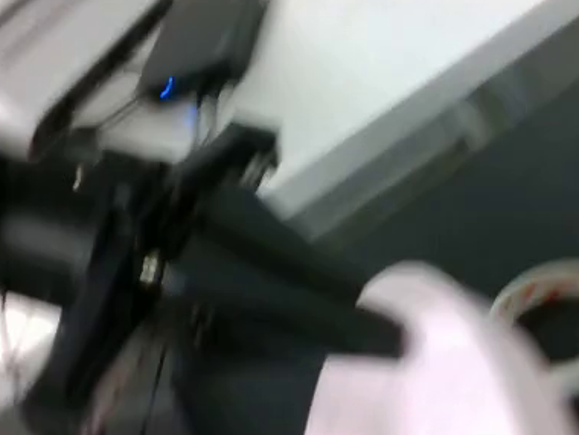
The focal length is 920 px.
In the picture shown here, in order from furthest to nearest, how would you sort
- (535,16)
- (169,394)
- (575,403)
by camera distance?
(535,16), (169,394), (575,403)

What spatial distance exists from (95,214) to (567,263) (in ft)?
1.31

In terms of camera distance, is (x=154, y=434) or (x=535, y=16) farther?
(x=535, y=16)

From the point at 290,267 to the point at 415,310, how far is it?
41mm

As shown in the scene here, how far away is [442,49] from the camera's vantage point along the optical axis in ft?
2.76

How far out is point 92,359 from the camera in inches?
10.81

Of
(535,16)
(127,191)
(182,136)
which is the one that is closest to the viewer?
(127,191)

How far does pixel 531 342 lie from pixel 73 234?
1.213 ft

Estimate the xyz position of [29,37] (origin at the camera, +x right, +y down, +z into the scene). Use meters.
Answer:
(-0.077, -0.053, 0.289)

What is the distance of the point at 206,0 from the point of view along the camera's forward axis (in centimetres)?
110.5

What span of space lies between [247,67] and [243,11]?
0.08 metres

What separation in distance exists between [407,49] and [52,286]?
0.63 m

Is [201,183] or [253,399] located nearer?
[201,183]

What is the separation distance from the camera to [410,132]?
2.715 feet

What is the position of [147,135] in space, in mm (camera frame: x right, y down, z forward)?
(-149, -86, 997)

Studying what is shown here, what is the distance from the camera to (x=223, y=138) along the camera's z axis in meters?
0.34

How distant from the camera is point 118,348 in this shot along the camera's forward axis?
0.916 feet

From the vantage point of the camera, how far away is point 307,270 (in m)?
0.28

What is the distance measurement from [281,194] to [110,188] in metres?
0.53

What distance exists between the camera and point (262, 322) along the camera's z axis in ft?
0.93

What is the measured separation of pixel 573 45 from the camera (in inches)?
33.50

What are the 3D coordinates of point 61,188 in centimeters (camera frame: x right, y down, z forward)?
(-6.9, -0.8, 29.1)

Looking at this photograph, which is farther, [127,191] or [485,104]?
[485,104]
